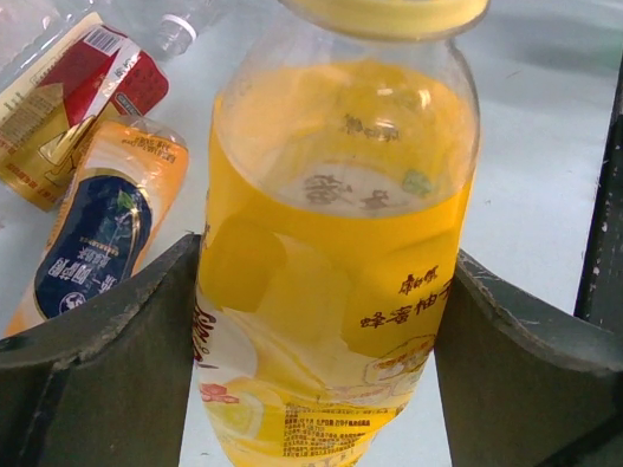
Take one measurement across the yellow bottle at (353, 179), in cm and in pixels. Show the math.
Actual size ≈ 5.1 cm
Edges: (211, 159), (467, 196)
Size in the image = √((467 − 211)² + (196 − 159)²) = 259 px
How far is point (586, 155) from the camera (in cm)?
37.8
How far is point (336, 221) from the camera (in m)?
0.092
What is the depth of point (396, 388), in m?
0.125
